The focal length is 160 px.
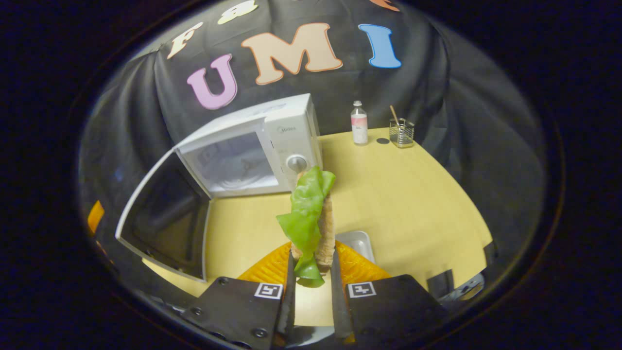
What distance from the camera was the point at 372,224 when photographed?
0.318m

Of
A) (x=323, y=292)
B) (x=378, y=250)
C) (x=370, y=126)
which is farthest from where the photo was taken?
(x=370, y=126)

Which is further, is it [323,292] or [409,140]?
[409,140]

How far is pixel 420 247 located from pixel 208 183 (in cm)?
63.4

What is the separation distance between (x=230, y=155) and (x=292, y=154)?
30.9cm

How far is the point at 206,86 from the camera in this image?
454 mm

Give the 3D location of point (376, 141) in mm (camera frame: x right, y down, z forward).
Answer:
(266, -175, 580)

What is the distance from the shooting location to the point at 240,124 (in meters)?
0.292

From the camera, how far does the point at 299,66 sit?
45.6 cm

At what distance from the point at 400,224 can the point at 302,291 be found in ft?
0.878

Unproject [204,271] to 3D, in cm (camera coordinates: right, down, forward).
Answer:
(-29.0, 28.4, 26.4)

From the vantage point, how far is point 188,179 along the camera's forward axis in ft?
1.178

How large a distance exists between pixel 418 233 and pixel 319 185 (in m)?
0.299

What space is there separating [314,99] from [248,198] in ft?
1.660

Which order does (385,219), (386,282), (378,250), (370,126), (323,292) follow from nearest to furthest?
(386,282) → (323,292) → (378,250) → (385,219) → (370,126)

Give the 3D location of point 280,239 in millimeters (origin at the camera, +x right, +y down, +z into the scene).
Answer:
(-75, 161, 333)

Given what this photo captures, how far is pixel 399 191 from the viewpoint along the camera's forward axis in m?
0.371

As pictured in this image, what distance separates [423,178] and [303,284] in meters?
0.455

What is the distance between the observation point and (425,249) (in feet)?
0.757

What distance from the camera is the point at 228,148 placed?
474 mm

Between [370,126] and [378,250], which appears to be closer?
[378,250]

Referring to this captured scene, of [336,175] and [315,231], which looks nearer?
[315,231]

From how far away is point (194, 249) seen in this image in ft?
0.944
